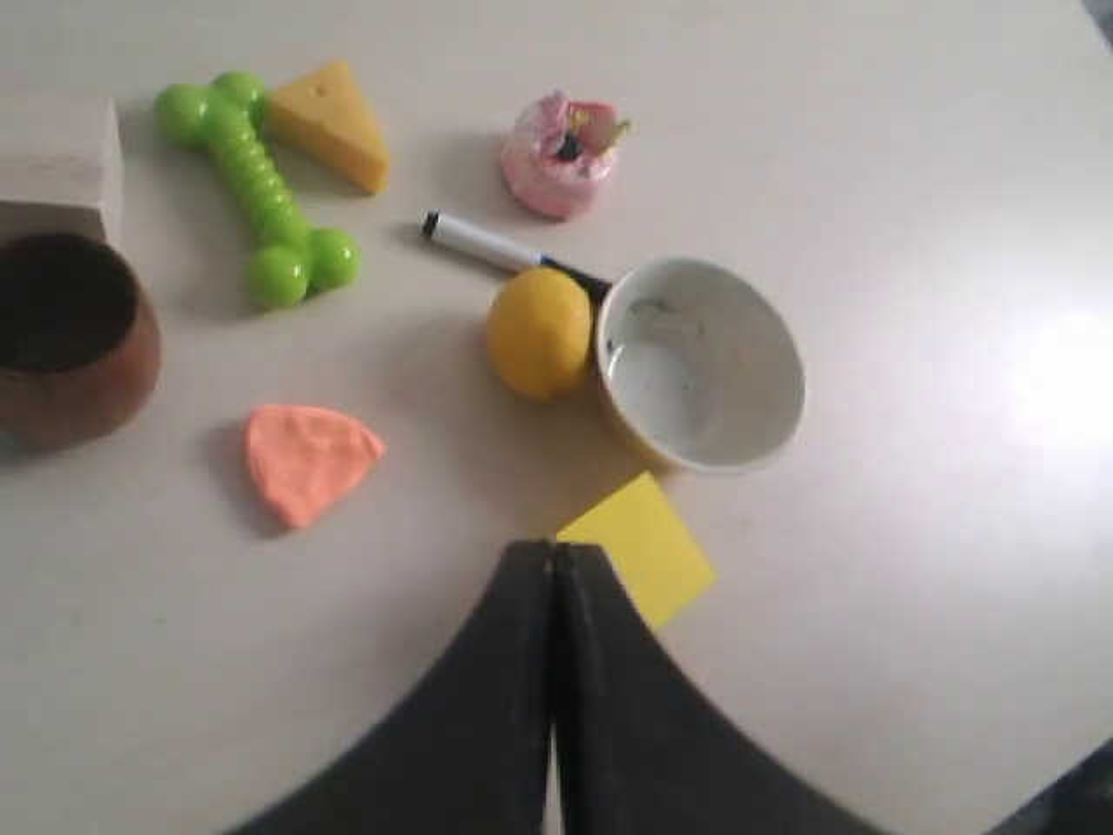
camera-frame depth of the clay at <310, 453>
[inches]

It's roughly 16.2 in from the lens.

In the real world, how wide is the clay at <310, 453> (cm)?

I'd put it at 5.8 cm.

